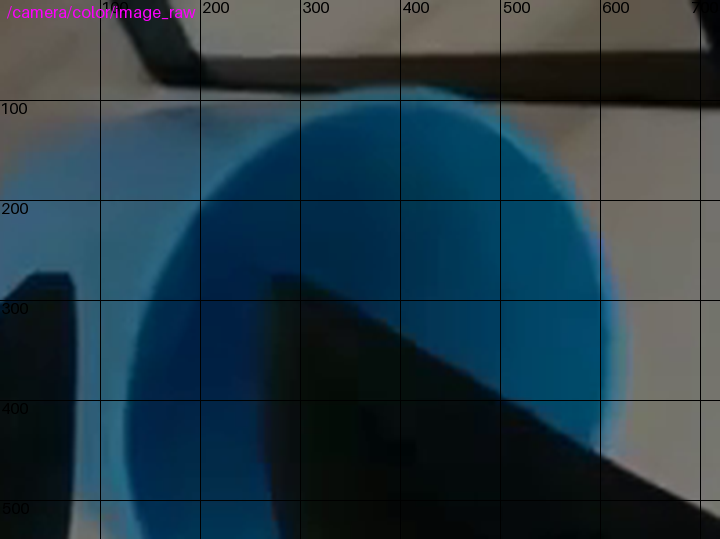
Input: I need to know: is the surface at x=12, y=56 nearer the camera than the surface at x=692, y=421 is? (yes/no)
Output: yes
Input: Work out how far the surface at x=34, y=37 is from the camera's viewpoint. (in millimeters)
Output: ~219 mm
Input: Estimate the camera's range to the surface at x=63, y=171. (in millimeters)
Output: ~202 mm
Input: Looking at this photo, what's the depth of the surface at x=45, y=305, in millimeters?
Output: ~95 mm
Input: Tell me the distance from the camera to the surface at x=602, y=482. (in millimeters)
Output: ~74 mm
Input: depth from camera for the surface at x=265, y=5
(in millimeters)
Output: ~248 mm
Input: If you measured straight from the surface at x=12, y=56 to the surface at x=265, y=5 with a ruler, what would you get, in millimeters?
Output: ~58 mm
